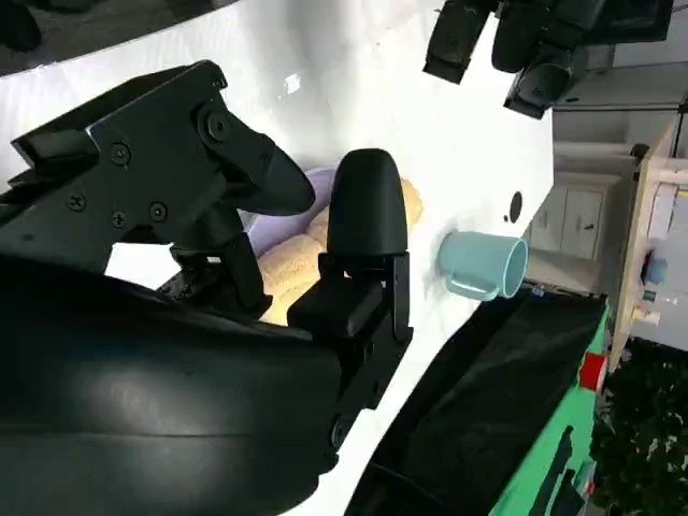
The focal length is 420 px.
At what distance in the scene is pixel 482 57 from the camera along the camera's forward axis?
54.3 cm

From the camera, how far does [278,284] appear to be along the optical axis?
12.22 inches

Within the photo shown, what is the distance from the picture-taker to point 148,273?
0.935 ft

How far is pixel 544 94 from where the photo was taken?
0.733 ft

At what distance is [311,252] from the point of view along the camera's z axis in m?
0.329

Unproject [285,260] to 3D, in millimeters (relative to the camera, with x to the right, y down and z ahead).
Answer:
(-44, -1, 319)

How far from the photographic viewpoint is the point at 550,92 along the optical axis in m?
0.222

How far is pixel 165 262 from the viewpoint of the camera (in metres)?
0.292

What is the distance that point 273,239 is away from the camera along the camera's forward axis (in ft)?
1.126

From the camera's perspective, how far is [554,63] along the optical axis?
0.213 meters
